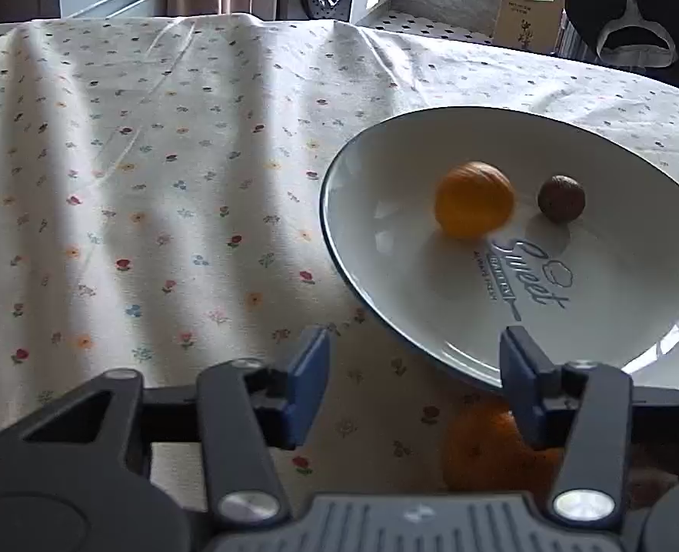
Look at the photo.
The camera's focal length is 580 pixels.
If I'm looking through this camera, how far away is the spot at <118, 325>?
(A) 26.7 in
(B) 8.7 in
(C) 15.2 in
(B)
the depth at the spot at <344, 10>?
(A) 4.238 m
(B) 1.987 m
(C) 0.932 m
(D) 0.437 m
(B)
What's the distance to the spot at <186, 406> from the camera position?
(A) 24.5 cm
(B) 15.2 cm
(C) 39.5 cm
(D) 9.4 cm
(D)
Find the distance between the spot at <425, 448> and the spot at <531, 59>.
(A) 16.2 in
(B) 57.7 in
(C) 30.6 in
(A)
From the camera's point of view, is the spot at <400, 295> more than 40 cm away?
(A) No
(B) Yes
(A)
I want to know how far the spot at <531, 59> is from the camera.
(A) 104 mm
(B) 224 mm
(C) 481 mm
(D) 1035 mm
(C)
